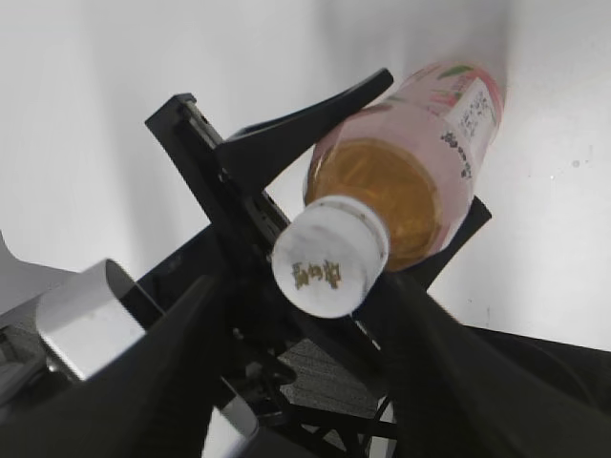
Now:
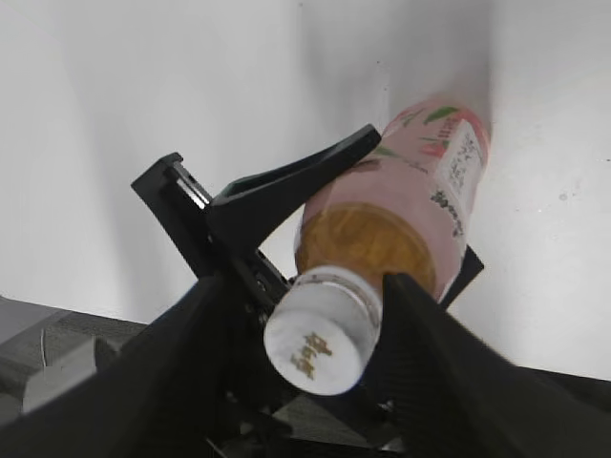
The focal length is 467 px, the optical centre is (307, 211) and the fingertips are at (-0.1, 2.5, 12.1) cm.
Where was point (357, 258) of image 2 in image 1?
[365, 189]
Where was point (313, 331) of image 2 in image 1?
[320, 249]
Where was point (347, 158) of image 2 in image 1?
[358, 99]
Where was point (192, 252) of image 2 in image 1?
[202, 188]
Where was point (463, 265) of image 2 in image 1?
[470, 213]
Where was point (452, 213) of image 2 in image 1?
[462, 154]
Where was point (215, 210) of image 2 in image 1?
[226, 147]
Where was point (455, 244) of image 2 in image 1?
[463, 185]
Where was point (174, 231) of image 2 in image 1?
[184, 167]
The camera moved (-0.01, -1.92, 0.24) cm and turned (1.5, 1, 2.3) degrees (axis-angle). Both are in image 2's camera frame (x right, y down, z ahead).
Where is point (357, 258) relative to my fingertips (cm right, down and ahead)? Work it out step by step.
Same point in image 1: (365, 189)
Lens distortion: small
Without the rotation = (365, 189) rotated by (-1.5, -1, -2.3) degrees = (356, 199)
Shift in y = 199 - 258 = -59 px
Pixels from centre = 199 - 211 = -12 px
Depth = (focal length × move down - pixels from centre × move ahead) / shift = (467 × (-1.92) - (-12) × 0.24) / (-59) = (-896.64 - (-2.88)) / (-59) = -893.76 / (-59) = 15.1 cm
Right of the camera = (x - centre x) × depth / focal length = (357 - 307) × 15.1 / 467 = 1.6 cm
Down from the camera = (y - centre y) × depth / focal length = (258 - 211) × 15.1 / 467 = 1.5 cm
From the fingertips = (right, down, depth) - fingertips = (1.6, 1.5, 15.1) - (-0.1, 2.5, 12.1) = (1.7, -1.0, 3.0) cm
Between the fingers? no
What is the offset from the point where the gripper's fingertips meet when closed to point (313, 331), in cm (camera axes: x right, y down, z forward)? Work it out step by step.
Same point in image 1: (320, 249)
Lens distortion: small
Without the rotation = (320, 249) rotated by (-1.5, -1, -2.3) degrees = (314, 261)
Shift in y = 261 - 331 = -70 px
Pixels from centre = 261 - 211 = 50 px
Depth = (focal length × move down - pixels from centre × move ahead) / shift = (467 × (-1.92) - 50 × 0.24) / (-70) = (-896.64 - 12) / (-70) = -908.64 / (-70) = 13.0 cm
Right of the camera = (x - centre x) × depth / focal length = (313 - 307) × 13.0 / 467 = 0.2 cm
Down from the camera = (y - centre y) × depth / focal length = (331 - 211) × 13.0 / 467 = 3.3 cm
From the fingertips = (right, down, depth) - fingertips = (0.2, 3.3, 13.0) - (-0.1, 2.5, 12.1) = (0.3, 0.8, 0.9) cm
Between the fingers? maybe
